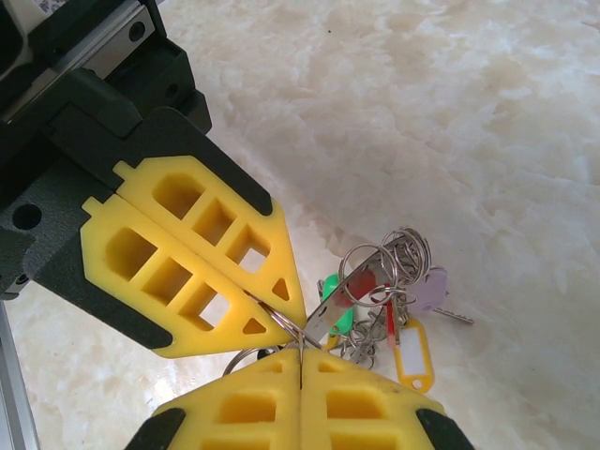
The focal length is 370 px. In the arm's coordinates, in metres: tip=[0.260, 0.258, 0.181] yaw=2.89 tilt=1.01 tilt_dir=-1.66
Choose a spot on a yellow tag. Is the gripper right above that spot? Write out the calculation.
Yellow tag: at (413, 361)
Going straight down, the gripper lands at: (366, 417)
Offset right in the image ≈ 0.034 m
Offset up in the image ≈ 0.031 m
Image right, in the arm's axes = (cos(yaw), sin(yaw)) = (cos(2.89), sin(2.89)) = (-0.969, 0.249)
Image up, in the arm's axes = (-sin(yaw), cos(yaw)) = (-0.249, -0.969)
Move = offset right · image right + offset up · image up = 0.034 · (-0.969, 0.249) + 0.031 · (-0.249, -0.969) = (-0.041, -0.022) m
New position = tip + move = (0.260, 0.258) + (-0.041, -0.022) = (0.219, 0.236) m
Length of the move = √((-0.041)² + (-0.022)²) = 0.047 m
Lined up (within 0.02 m)? 0.047 ≥ 0.02, so no
